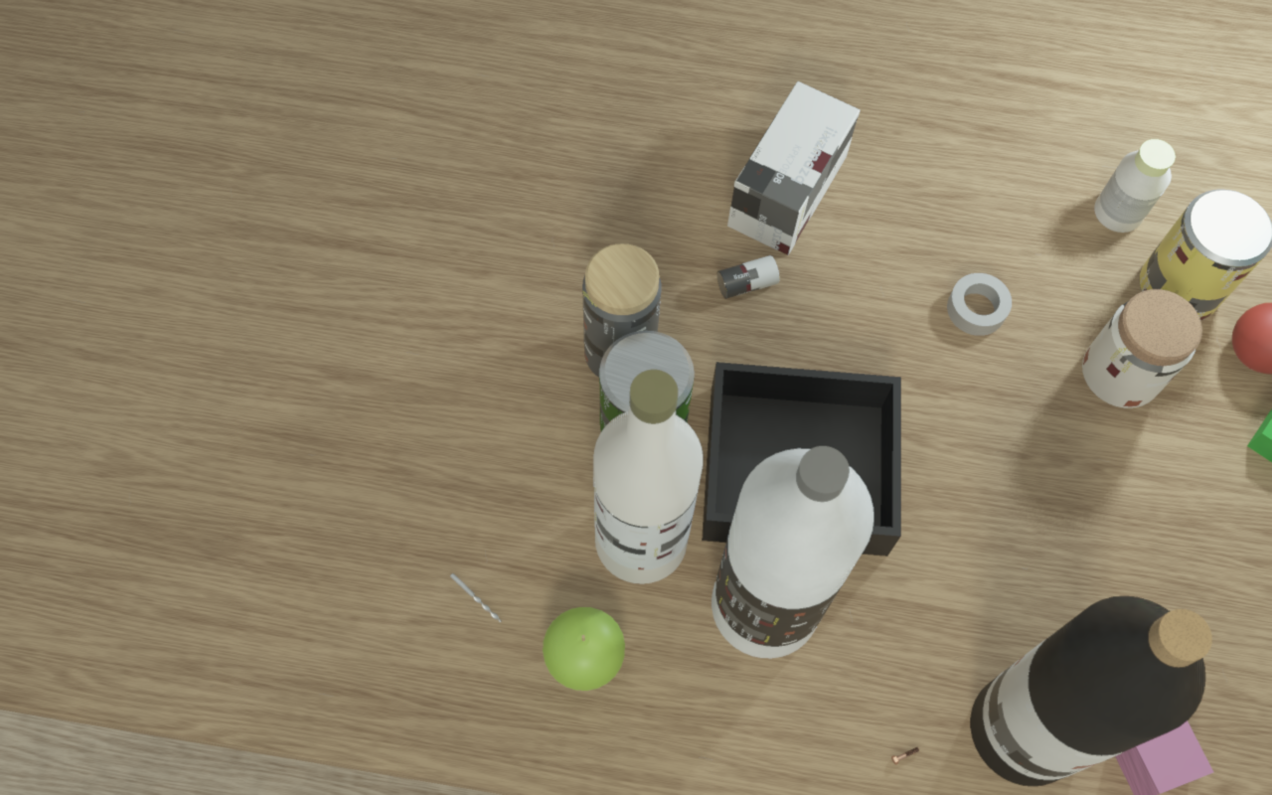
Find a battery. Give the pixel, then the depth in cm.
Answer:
(747, 277), 116.7 cm

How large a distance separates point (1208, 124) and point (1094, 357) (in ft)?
1.023

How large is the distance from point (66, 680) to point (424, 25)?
0.684m

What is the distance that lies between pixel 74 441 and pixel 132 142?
0.300 metres

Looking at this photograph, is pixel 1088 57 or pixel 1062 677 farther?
pixel 1088 57

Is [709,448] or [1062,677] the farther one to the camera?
[709,448]

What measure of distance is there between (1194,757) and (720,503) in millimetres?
407

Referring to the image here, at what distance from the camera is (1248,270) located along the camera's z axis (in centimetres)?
110.4

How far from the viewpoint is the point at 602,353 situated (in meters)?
1.096

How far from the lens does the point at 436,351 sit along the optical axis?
115.9 cm

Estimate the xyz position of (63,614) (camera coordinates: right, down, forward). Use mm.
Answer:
(-457, 173, 1059)

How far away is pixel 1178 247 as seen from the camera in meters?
1.119

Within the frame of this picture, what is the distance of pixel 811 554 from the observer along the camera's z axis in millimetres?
832

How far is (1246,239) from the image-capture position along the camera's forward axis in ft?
3.591

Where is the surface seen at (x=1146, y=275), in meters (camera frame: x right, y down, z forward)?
(0.454, -0.108, 1.182)

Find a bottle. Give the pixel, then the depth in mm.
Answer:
[790,550], 833 mm

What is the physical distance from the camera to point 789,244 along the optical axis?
1188mm

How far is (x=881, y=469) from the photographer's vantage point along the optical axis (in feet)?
3.662

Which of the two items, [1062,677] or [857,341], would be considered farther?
[857,341]
